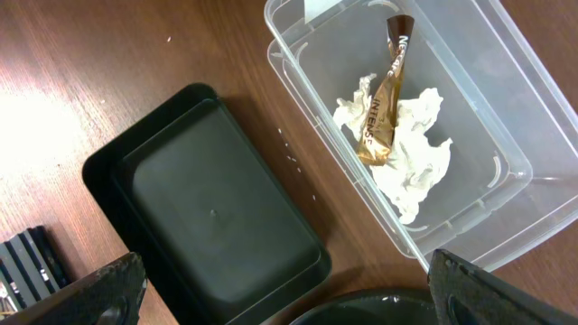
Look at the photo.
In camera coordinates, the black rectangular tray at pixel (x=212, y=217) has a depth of 369 millimetres.
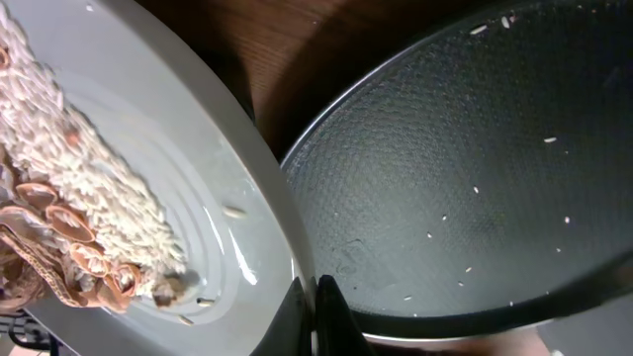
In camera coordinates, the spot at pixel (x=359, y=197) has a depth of 227 millimetres.
